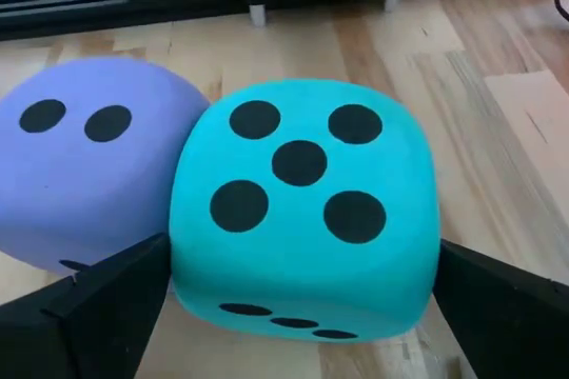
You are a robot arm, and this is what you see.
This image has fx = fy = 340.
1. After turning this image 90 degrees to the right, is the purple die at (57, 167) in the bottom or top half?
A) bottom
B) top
B
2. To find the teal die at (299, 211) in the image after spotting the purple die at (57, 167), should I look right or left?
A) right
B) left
A
